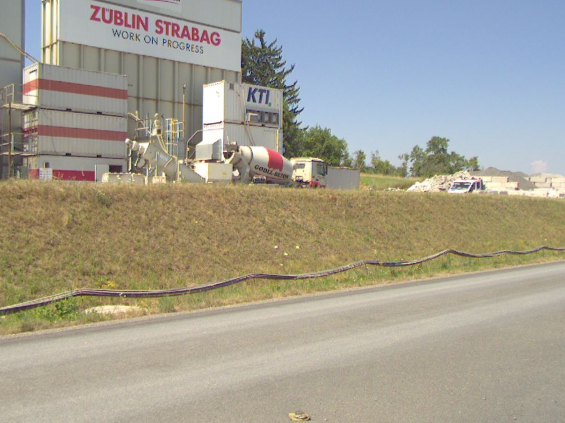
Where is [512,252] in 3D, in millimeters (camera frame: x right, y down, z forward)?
(8641, 1517, 24225)

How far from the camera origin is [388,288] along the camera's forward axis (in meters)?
11.9

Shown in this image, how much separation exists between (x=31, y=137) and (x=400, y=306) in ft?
96.9

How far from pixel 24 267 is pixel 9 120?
24.0 metres

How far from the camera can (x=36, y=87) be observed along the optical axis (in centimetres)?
3282

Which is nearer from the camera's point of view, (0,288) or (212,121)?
(0,288)

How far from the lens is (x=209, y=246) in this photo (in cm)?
1506

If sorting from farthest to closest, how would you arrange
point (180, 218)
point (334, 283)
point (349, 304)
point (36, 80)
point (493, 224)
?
point (36, 80)
point (493, 224)
point (180, 218)
point (334, 283)
point (349, 304)

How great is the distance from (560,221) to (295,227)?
21970mm

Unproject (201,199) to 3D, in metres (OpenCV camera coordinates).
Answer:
(-2.36, -0.32, 17.07)

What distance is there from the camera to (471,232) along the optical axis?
84.8ft

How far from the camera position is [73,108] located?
3444 cm

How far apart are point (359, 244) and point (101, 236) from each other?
9031mm

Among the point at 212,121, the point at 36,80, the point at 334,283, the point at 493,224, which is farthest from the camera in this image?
the point at 212,121

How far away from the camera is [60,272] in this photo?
11.4 m

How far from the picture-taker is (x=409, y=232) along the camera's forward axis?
22569mm

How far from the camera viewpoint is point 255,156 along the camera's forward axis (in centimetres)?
3955

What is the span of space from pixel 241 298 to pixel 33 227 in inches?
200

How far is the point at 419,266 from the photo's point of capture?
16.9 meters

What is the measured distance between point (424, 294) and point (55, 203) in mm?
8373

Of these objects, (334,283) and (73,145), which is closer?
(334,283)

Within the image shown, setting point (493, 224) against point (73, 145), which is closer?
point (493, 224)

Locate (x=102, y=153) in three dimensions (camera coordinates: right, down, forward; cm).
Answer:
(-1130, -351, 3590)
